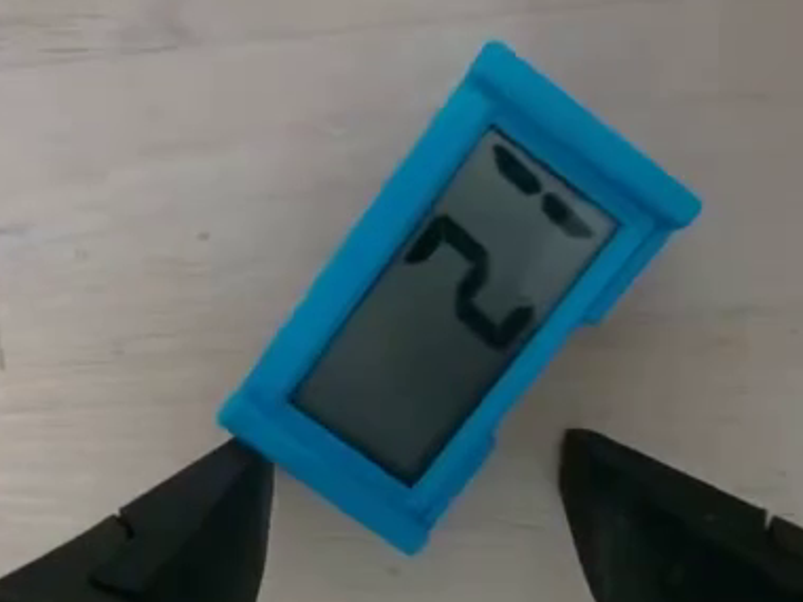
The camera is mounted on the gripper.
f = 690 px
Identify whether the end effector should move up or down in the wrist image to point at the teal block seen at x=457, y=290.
up
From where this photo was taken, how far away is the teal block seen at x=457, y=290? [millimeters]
86 mm
